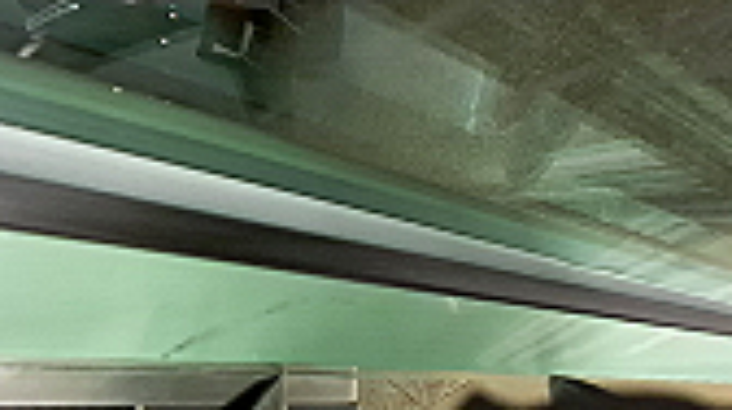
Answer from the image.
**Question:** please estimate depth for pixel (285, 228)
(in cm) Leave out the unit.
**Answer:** 14

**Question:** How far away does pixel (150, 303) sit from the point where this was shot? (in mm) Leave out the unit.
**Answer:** 121

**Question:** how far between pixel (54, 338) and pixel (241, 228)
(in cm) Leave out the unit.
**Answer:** 6

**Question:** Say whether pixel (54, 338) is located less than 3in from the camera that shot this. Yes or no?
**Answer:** No.

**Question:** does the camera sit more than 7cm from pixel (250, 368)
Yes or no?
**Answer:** Yes.

